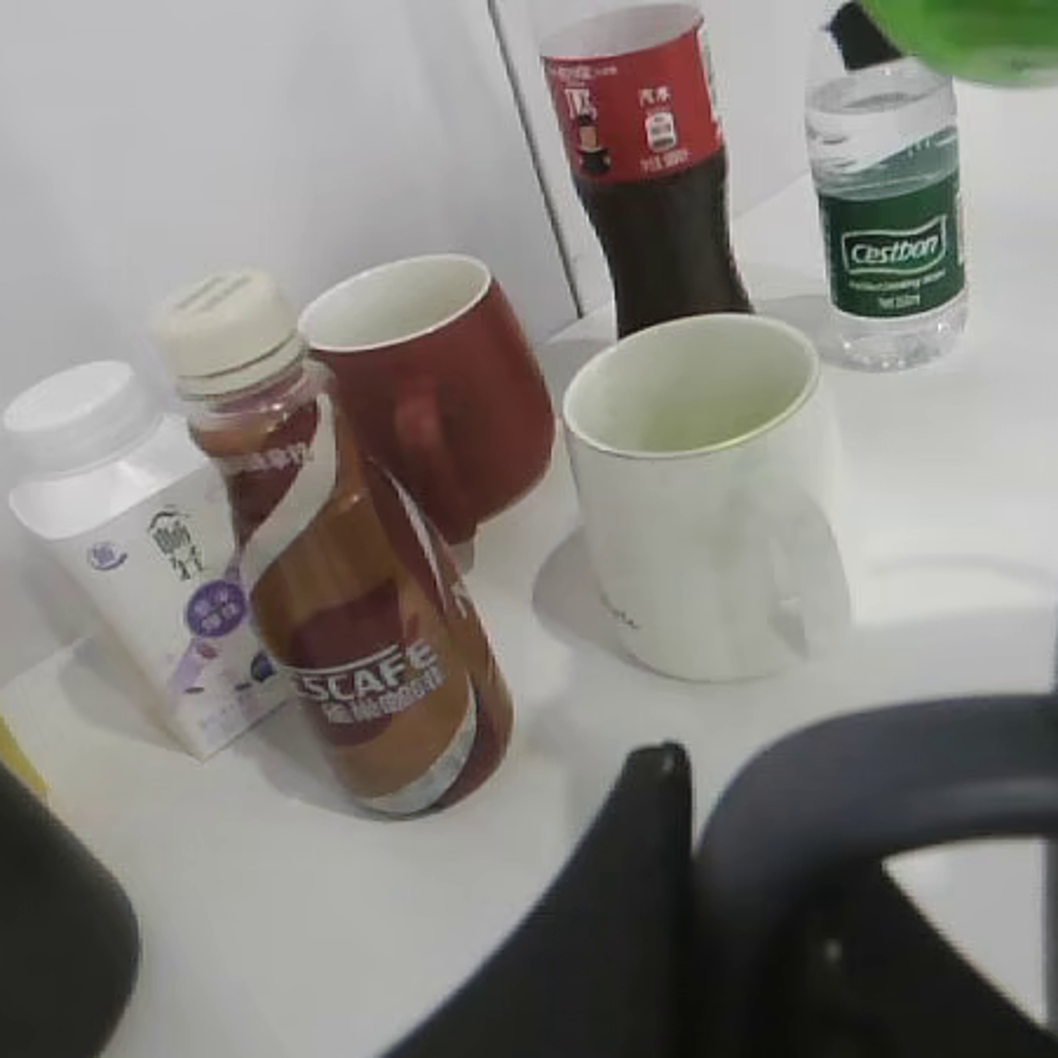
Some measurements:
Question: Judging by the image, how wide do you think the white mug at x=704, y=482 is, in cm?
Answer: 7.8

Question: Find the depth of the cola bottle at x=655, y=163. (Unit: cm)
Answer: 42.6

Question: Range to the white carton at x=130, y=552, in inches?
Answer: 13.6

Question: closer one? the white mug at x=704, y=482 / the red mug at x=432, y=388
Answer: white mug

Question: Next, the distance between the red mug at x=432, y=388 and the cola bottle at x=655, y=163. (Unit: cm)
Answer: 11.7

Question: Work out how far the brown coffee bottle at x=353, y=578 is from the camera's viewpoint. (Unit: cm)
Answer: 29.9

